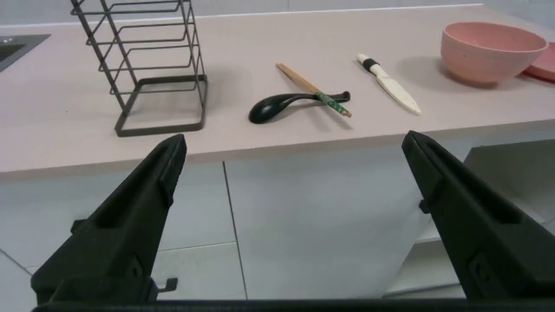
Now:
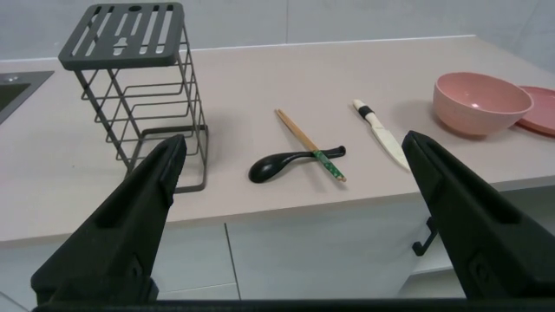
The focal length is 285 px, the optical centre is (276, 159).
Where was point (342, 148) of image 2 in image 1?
[346, 94]
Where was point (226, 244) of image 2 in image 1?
[226, 191]
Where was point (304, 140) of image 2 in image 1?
[307, 86]
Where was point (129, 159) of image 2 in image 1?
[125, 102]
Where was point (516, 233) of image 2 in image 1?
on the gripper
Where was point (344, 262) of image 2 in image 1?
[348, 220]
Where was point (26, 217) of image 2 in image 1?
[17, 154]
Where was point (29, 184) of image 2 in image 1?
[21, 126]
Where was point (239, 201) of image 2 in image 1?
[239, 139]
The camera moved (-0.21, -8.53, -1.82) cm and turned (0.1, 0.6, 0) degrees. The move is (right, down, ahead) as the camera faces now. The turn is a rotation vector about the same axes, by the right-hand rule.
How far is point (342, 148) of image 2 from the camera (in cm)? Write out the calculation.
In image 1: (346, 94)
Lens distortion: small
With the camera's turn undone = (346, 94) rotated by (-0.1, -0.6, 0) degrees = (343, 95)
Disparity in y = 95 - 148 = -53 px
Pixels from centre = 95 - 159 = -64 px
Depth = (focal length * move down - pixels from centre * move ahead) / disparity = (285 * (-8.53) - (-64) * (-1.82)) / (-53) = (-2431.05 - 116.48) / (-53) = -2547.53 / (-53) = 48.1 cm
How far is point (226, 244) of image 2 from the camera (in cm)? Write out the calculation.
In image 1: (226, 191)
Lens distortion: small
With the camera's turn undone = (226, 191) rotated by (-0.1, -0.6, 0) degrees = (223, 192)
Disparity in y = 192 - 244 = -52 px
Pixels from centre = 192 - 159 = 33 px
Depth = (focal length * move down - pixels from centre * move ahead) / disparity = (285 * (-8.53) - 33 * (-1.82)) / (-52) = (-2431.05 - (-60.06)) / (-52) = -2370.99 / (-52) = 45.6 cm
